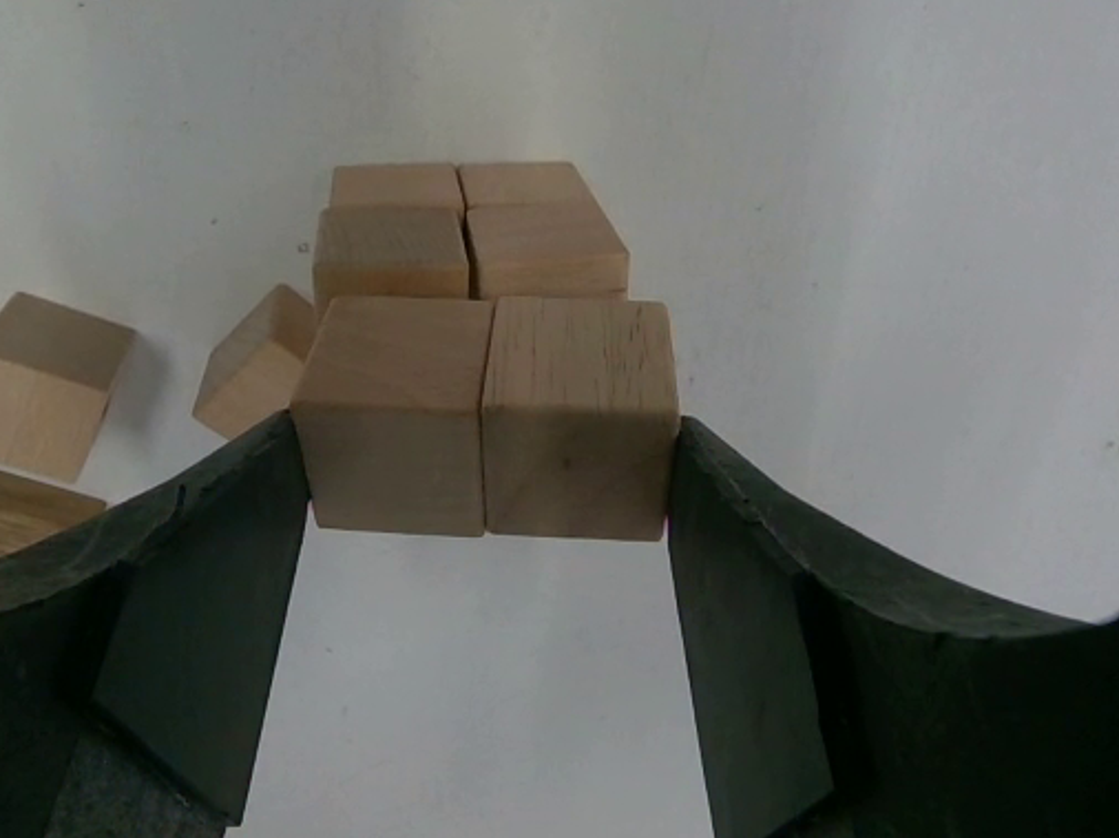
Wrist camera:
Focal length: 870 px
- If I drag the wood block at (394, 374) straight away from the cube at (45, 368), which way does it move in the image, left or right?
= right
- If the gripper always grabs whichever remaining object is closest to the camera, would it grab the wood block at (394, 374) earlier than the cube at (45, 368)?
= yes
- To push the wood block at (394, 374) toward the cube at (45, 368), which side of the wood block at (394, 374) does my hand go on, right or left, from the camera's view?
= right
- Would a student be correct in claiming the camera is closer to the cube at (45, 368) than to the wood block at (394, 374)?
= no
